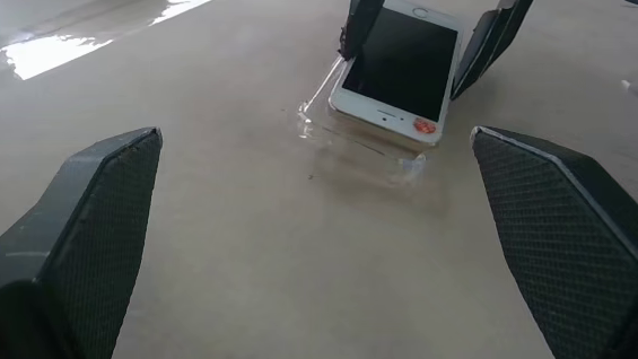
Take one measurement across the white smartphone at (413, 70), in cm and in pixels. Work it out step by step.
Actual size ~ 5.0 cm
Edges: (362, 51), (450, 85)
Size in pixels = sqrt((450 - 362)**2 + (85 - 51)**2) = 94 px
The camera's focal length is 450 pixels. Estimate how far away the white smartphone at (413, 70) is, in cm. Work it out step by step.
Distance = focal length * actual size / size in pixels = 450 * 5.0 / 94 = 23.9 cm
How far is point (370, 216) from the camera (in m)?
0.179
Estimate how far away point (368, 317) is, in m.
0.144
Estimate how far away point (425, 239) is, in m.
0.171
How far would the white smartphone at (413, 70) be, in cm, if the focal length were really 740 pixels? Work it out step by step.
Distance = focal length * actual size / size in pixels = 740 * 5.0 / 94 = 39.4 cm
